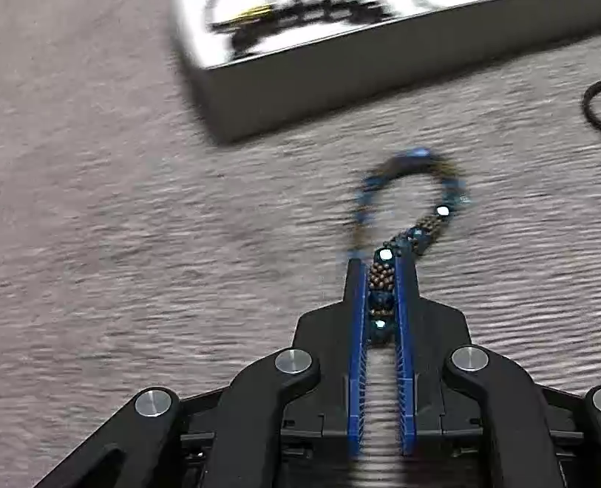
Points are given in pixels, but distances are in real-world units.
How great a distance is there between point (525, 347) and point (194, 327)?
0.315ft

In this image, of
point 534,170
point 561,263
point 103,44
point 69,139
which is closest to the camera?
point 561,263

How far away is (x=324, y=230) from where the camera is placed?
150 mm

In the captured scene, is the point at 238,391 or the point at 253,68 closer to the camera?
the point at 238,391

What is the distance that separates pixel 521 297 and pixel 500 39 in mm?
126

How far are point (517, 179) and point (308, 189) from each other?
7.5cm

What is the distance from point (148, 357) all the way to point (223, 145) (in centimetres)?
8.9

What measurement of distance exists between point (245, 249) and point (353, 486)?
81 millimetres

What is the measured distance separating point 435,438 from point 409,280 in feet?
0.153

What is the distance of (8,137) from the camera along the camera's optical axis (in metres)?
0.206

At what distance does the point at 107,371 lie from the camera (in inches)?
5.11

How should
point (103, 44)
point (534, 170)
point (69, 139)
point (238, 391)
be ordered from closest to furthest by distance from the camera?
point (238, 391), point (534, 170), point (69, 139), point (103, 44)

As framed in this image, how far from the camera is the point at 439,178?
0.154 m

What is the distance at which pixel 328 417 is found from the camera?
0.077 m

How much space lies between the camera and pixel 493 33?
0.174 meters

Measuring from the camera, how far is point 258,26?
0.218 m

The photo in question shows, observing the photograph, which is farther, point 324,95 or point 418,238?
point 324,95

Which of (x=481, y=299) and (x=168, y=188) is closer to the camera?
(x=481, y=299)

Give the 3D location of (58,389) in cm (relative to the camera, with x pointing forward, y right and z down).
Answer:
(12.7, -7.9, 4.9)

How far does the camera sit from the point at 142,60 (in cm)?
22.8

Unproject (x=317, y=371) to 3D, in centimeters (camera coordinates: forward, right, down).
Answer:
(8.5, 0.3, 2.5)

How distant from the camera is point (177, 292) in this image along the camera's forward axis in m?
0.144

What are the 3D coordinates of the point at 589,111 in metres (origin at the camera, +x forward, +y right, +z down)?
(0.157, 0.120, -0.053)
